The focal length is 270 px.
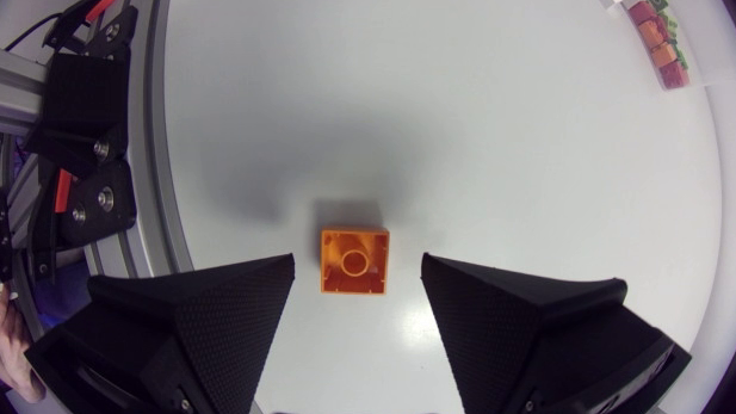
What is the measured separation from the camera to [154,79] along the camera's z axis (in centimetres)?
13.0

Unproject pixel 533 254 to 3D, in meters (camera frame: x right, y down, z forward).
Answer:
(0.107, 0.032, 0.150)

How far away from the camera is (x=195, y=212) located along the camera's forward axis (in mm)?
145

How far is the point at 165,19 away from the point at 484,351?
286 millimetres

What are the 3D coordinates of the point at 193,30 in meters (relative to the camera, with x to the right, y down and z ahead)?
(-0.129, -0.128, 0.137)

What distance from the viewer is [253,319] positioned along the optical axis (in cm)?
7.7

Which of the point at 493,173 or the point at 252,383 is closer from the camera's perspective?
the point at 252,383

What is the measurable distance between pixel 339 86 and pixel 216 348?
139 mm

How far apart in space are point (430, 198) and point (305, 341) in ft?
0.373

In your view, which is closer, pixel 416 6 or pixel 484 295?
pixel 484 295

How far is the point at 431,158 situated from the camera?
146 mm

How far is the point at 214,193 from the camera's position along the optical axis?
144 mm

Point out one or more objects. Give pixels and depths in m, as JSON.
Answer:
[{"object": "orange brick", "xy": [354, 263], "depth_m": 0.129}]

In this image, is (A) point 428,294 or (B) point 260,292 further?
(A) point 428,294

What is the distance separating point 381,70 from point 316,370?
190mm

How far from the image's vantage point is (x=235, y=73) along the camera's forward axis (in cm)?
14.1

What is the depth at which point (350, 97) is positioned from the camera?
14.3cm

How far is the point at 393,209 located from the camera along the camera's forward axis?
0.147 m
